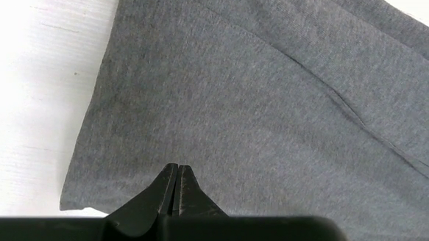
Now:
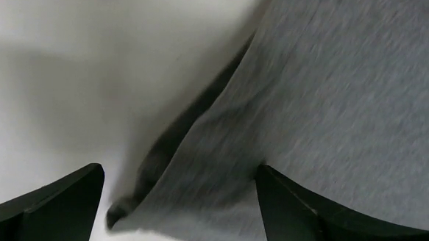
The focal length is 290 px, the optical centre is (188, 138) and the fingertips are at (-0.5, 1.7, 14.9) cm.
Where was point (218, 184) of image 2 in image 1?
[116, 156]
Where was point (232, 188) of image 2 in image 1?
[127, 160]
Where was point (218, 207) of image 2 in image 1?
[123, 176]
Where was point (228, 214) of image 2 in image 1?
[134, 180]
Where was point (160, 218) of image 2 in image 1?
[85, 186]
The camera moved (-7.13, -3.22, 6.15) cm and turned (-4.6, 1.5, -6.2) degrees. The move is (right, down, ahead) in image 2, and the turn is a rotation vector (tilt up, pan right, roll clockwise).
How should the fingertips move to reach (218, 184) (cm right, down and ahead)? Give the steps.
Same point in image 1: (116, 156)
Lens distortion: small
Corrected for the turn = (116, 156) rotated by (4.6, -1.5, 6.2) degrees = (108, 124)
Shift in x = 108 - 218 = -110 px
Pixels from centre = 108 - 188 = -80 px
Depth = (focal length · move right - pixels from centre · move ahead) / shift = (290 · (-7.13) - (-80) · 6.15) / (-110) = (-2067.7 - (-492)) / (-110) = -1575.7 / (-110) = 14.3 cm
Right of the camera = (x - centre x) · depth / focal length = (218 - 188) · 14.3 / 290 = 1.5 cm
Down from the camera = (y - centre y) · depth / focal length = (184 - 138) · 14.3 / 290 = 2.3 cm
Offset = (right, down, depth) - fingertips = (1.5, 2.3, 14.3) - (-0.5, 1.7, 14.9) = (2.0, 0.6, -0.6) cm
Would closing now pinch that exact spot? maybe
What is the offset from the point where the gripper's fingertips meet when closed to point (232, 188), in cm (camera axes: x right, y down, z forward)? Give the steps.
Same point in image 1: (127, 160)
Lens distortion: small
Corrected for the turn = (127, 160) rotated by (4.6, -1.5, 6.2) degrees = (118, 130)
Shift in x = 118 - 232 = -114 px
Pixels from centre = 118 - 188 = -70 px
Depth = (focal length · move right - pixels from centre · move ahead) / shift = (290 · (-7.13) - (-70) · 6.15) / (-114) = (-2067.7 - (-430.5)) / (-114) = -1637.2 / (-114) = 14.4 cm
Right of the camera = (x - centre x) · depth / focal length = (232 - 188) · 14.4 / 290 = 2.2 cm
Down from the camera = (y - centre y) · depth / focal length = (188 - 138) · 14.4 / 290 = 2.5 cm
Offset = (right, down, depth) - fingertips = (2.2, 2.5, 14.4) - (-0.5, 1.7, 14.9) = (2.7, 0.8, -0.5) cm
Would closing now pinch that exact spot? maybe
